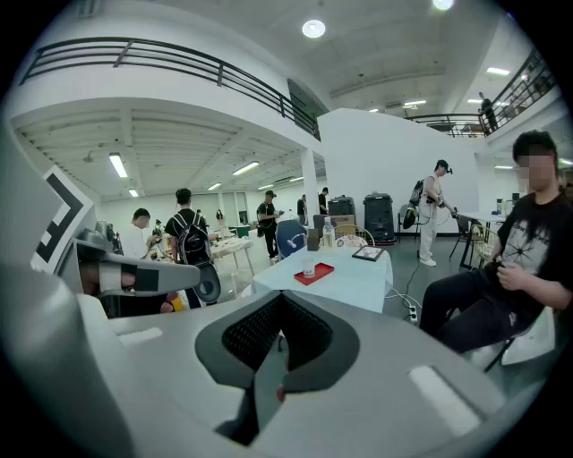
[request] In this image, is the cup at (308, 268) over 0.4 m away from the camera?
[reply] Yes
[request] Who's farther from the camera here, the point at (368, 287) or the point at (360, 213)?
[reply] The point at (360, 213)
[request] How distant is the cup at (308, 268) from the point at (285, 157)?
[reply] 3.84 m
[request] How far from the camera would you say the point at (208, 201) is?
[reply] 5.10 m
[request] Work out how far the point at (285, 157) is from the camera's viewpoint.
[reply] 3.76 m
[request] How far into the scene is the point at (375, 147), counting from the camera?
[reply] 2.53 m
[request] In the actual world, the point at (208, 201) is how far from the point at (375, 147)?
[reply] 5.92 m
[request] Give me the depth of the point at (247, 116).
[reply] 1.62 m
